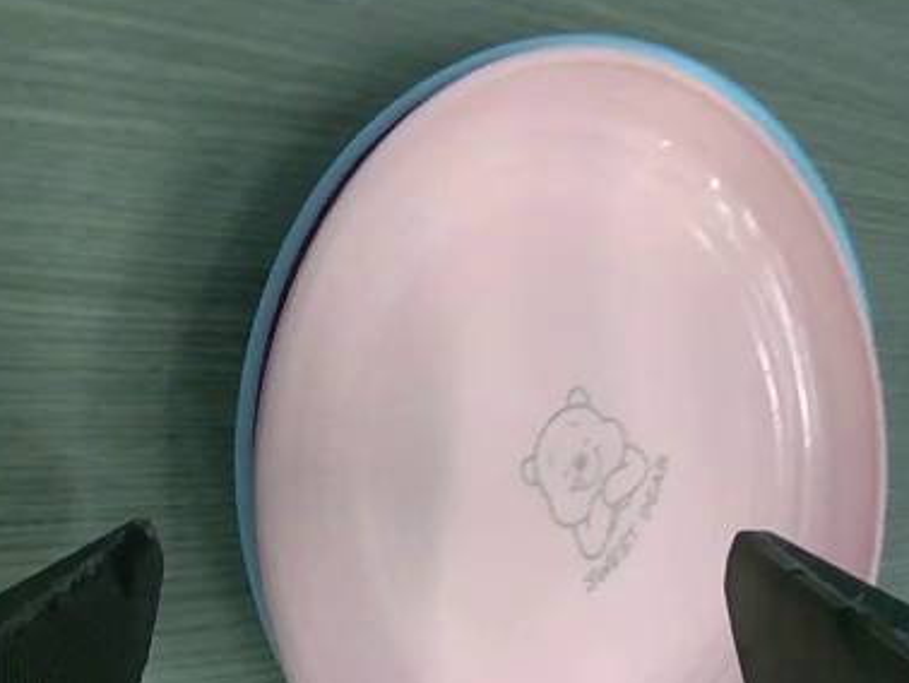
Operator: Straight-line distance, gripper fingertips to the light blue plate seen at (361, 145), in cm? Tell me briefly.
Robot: Looks like 8.5 centimetres.
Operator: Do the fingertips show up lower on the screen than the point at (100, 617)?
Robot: No.
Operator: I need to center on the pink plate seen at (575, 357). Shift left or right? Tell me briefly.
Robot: Right, judging by the image.
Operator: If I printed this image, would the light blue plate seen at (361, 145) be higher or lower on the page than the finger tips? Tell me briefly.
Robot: In the image, the light blue plate seen at (361, 145) appears higher than the finger tips.
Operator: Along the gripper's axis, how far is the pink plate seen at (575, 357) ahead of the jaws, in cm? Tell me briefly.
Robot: 8.4 centimetres or so.
